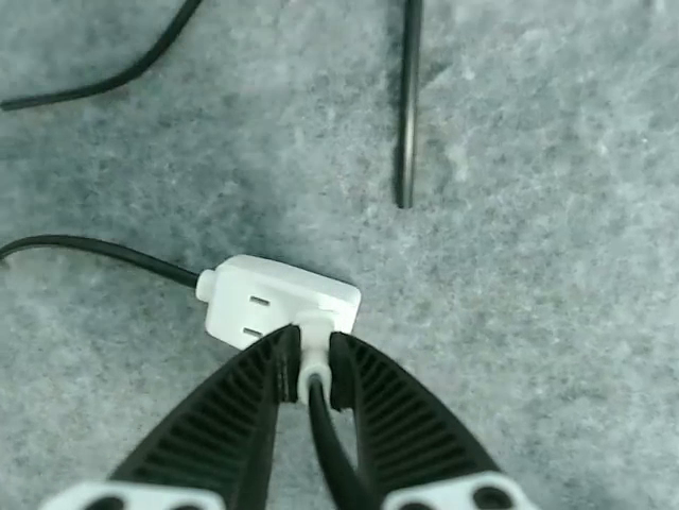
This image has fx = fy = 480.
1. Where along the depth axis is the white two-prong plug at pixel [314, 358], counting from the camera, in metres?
Approximately 0.115 metres.
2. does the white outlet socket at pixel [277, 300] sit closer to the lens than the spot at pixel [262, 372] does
No
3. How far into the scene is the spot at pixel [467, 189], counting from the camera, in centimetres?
About 15.2 centimetres from the camera.
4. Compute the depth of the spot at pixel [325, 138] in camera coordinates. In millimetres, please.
It's 157 millimetres away.
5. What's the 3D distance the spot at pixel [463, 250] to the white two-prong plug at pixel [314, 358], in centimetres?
6.7 centimetres
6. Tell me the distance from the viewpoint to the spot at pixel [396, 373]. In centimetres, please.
Looks like 10.5 centimetres.
